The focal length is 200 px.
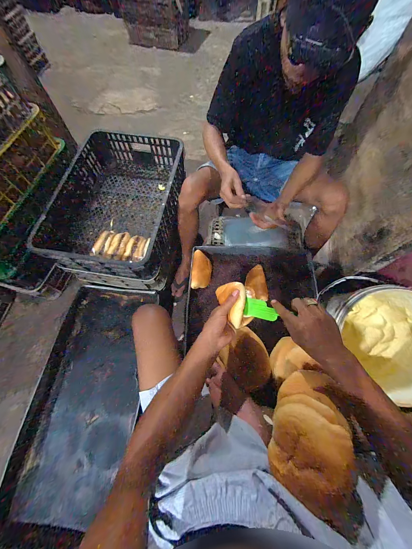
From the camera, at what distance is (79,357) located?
2.839 ft

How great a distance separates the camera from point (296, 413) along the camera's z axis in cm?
37.4

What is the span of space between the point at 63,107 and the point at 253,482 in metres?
2.536

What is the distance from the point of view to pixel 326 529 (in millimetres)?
330

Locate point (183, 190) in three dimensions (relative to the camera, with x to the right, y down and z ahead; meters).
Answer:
(-0.084, -0.309, 0.744)

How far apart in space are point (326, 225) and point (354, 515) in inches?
29.48

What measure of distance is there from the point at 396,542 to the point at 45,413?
0.988m

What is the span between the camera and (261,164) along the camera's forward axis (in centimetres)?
85.7

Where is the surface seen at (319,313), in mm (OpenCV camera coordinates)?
(219, 76, 391)

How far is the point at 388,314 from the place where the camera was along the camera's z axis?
0.699m

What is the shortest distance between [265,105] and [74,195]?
85.1 centimetres

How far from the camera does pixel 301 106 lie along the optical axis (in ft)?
2.285

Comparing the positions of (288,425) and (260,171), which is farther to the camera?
(260,171)

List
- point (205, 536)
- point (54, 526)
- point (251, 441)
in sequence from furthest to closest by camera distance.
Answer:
point (54, 526), point (251, 441), point (205, 536)

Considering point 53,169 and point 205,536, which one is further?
point 53,169

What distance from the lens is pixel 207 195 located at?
0.809 m

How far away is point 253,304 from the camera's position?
482 millimetres

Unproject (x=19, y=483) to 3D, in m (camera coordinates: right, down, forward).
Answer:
(-0.589, 0.659, 0.638)

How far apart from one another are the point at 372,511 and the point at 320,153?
0.935 meters

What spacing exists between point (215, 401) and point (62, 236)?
0.823 m

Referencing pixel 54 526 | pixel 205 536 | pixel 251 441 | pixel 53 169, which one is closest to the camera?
pixel 205 536

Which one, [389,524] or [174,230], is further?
[174,230]

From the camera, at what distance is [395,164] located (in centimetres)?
70.2
